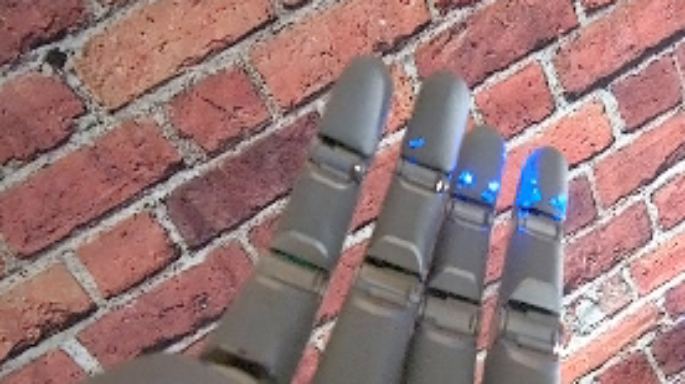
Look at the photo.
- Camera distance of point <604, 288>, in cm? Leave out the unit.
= 66.0
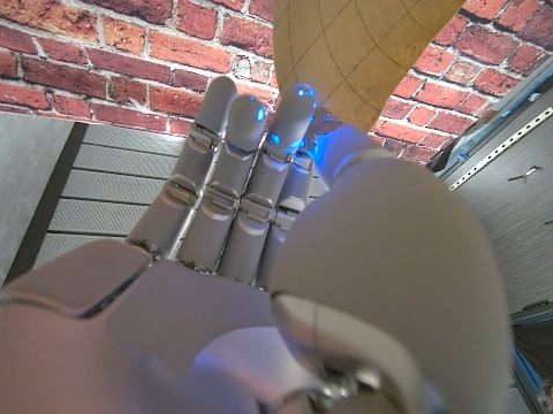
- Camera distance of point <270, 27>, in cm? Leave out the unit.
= 58.0
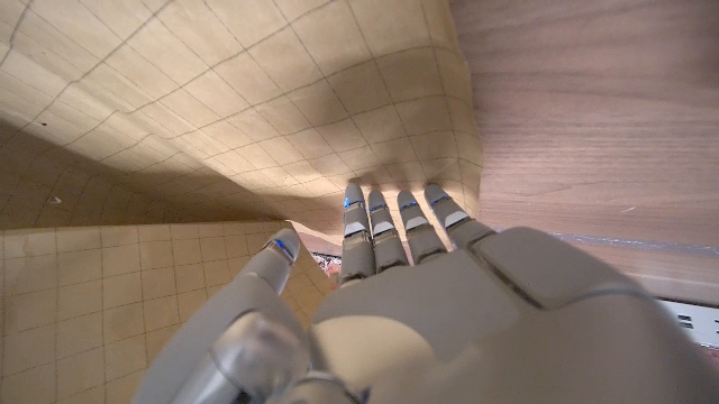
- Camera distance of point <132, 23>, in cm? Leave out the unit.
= 9.2
